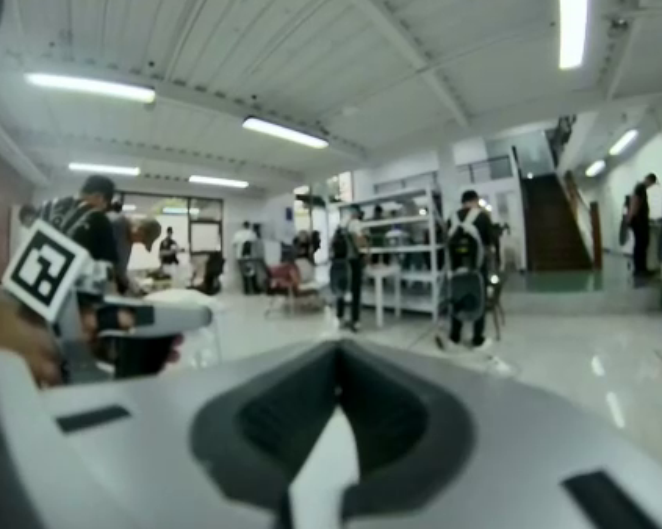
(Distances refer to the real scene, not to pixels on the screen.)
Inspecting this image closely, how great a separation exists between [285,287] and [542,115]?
4.770 meters

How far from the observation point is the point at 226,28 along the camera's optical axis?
49.13 inches

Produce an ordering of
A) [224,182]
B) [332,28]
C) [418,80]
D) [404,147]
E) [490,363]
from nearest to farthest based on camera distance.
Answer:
1. [332,28]
2. [490,363]
3. [418,80]
4. [404,147]
5. [224,182]

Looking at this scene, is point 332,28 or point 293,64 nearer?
point 332,28

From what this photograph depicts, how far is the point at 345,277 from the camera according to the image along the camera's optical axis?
292.5cm

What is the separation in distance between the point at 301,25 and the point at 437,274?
10.474 ft

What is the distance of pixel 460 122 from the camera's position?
8.641 ft

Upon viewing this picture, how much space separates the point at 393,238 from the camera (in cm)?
349.1

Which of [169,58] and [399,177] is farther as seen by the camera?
[399,177]

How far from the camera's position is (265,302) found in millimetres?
4767

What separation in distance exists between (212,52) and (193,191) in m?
3.719

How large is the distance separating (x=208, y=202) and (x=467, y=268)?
16.725ft

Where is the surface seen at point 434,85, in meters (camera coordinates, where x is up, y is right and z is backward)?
(1.818, 1.072, -1.851)

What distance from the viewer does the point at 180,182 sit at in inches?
174.48

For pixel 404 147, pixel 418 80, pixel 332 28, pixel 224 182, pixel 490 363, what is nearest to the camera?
pixel 332 28

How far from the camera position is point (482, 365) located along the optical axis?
5.860 ft

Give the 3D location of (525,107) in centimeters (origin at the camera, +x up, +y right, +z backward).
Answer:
(204.5, 266.7, -215.1)

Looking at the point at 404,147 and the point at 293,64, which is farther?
the point at 404,147

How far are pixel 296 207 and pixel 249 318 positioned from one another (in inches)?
103.03

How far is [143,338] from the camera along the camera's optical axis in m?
0.191

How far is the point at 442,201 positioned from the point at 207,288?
4.376 m

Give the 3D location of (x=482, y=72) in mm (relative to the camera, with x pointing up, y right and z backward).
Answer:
(2043, 1679, -1745)

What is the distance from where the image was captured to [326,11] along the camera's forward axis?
46.34 inches
